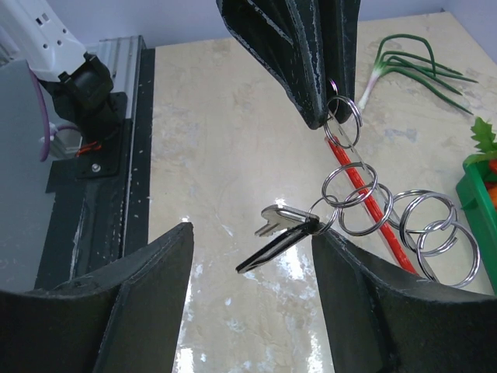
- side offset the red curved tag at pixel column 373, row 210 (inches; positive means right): 2.7
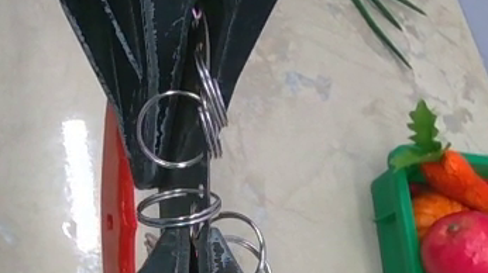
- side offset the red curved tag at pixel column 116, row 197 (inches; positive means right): -1.2
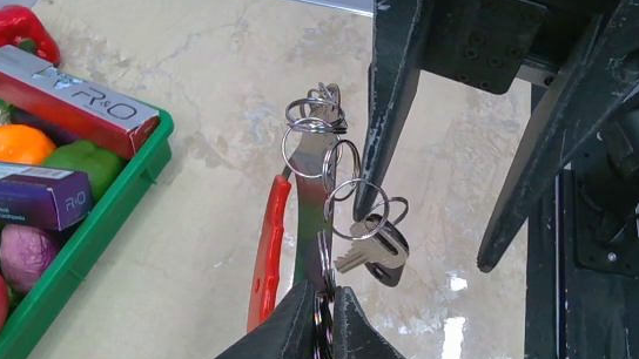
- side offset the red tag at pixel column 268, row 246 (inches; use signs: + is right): -1.1
